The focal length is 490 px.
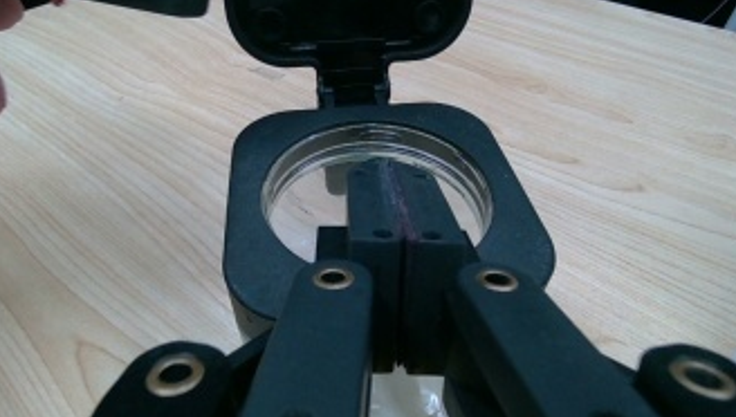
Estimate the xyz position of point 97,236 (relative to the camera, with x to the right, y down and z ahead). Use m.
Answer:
(-0.122, 0.013, 0.214)

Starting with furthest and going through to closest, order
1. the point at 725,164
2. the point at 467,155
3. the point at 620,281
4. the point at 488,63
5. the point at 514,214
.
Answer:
the point at 488,63 → the point at 725,164 → the point at 620,281 → the point at 467,155 → the point at 514,214

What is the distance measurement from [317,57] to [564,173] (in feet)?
0.540

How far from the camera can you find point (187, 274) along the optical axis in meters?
0.201

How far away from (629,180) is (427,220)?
0.210 m

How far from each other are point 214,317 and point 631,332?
158mm

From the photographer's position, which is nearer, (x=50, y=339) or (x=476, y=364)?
(x=476, y=364)

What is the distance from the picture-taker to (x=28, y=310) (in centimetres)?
18.6

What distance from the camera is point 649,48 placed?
14.11 inches

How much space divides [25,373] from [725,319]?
0.260 meters

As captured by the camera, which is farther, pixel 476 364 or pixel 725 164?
pixel 725 164

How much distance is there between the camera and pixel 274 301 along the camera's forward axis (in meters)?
0.081

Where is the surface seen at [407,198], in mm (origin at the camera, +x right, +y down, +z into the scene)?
(7, -2, 91)

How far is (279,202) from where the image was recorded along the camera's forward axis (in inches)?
4.66

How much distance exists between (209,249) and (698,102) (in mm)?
303

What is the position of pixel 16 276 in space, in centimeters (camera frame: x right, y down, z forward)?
(-14.7, 2.9, 19.7)

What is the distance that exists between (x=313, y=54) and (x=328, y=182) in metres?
0.040

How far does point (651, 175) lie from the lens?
0.838 feet

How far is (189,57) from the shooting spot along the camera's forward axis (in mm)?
333

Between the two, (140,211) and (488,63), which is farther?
(488,63)

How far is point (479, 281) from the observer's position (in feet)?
0.235

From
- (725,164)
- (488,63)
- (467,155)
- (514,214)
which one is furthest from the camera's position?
(488,63)

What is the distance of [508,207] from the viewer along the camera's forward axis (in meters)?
0.099
